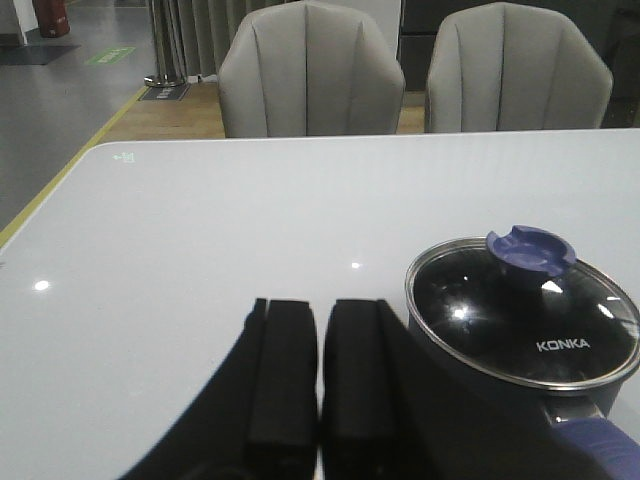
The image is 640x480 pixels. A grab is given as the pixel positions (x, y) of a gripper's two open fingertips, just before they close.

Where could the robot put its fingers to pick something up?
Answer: [[468, 285], [584, 286]]

